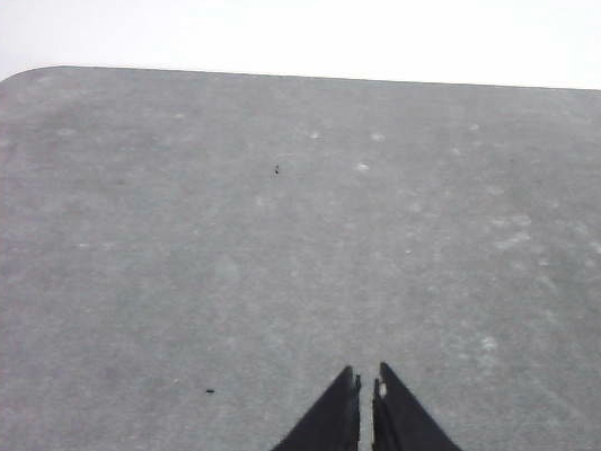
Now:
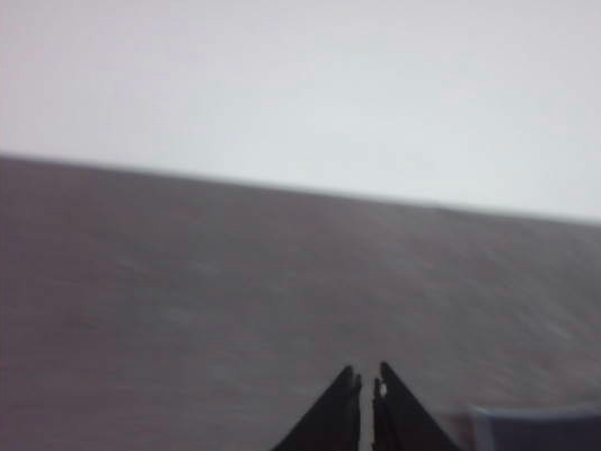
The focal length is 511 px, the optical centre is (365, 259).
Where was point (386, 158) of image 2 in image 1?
[541, 24]
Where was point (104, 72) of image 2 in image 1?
out of view
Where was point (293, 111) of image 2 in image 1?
out of view
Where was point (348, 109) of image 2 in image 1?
out of view
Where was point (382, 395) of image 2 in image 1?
on the gripper
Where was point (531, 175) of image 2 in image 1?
out of view
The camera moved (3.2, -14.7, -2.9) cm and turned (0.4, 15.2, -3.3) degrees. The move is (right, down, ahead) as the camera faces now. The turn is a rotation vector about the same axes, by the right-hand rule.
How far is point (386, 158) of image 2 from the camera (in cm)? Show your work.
Same point in image 1: (541, 24)
Lens distortion: small
With the camera's turn undone = (541, 24) rotated by (-0.4, -15.2, 3.3) degrees = (411, 47)
Parallax in y = 47 - 158 = -111 px
Pixels from centre = 47 - 259 = -212 px
Depth = (focal length × move down - pixels from centre × move ahead) / parallax = (511 × (-14.7) - (-212) × (-2.9)) / (-111) = (-7511.7 - 614.8) / (-111) = -8126.5 / (-111) = 73.2 cm
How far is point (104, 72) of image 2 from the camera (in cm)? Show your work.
Same point in image 1: out of view, so can't triangulate
Depth ≈ 60.2 cm
